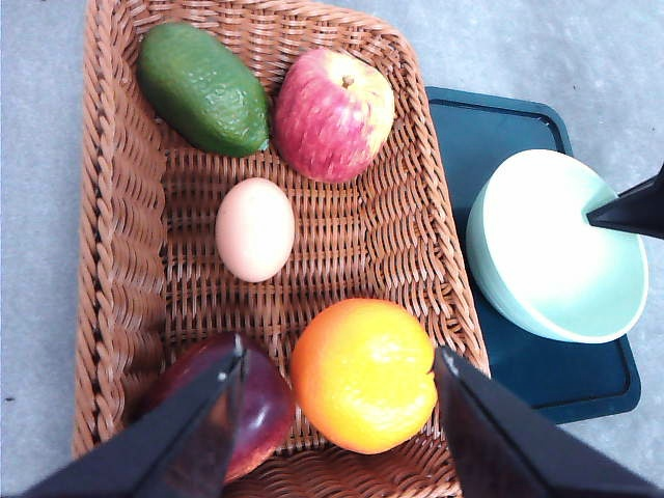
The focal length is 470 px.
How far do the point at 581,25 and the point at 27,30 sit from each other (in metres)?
0.533

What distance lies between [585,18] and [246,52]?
43.3 cm

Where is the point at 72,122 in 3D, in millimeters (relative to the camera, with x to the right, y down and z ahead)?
(-163, -75, 283)

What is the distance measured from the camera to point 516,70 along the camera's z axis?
1.509ft

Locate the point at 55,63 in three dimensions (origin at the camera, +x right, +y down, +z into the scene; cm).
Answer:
(-17.8, -11.4, 29.1)

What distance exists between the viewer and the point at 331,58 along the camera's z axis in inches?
10.90

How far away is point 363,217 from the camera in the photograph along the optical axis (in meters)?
0.323

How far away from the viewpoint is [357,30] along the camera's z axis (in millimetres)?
313

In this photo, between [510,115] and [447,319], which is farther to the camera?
[510,115]

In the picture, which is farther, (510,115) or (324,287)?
(510,115)

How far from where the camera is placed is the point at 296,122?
0.267 m

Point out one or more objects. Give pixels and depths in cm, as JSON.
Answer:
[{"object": "green avocado", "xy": [204, 90], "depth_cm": 25.4}, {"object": "cream egg", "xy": [256, 229], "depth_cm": 25.0}, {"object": "brown woven basket", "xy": [126, 260], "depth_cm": 22.0}, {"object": "red-streaked apple", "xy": [332, 115], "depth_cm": 25.8}]

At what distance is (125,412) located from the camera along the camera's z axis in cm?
19.8

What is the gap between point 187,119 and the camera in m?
0.263

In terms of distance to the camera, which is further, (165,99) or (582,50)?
(582,50)

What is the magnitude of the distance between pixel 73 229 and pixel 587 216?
0.360 m

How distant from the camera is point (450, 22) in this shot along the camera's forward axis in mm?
447

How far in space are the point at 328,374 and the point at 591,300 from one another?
228 millimetres
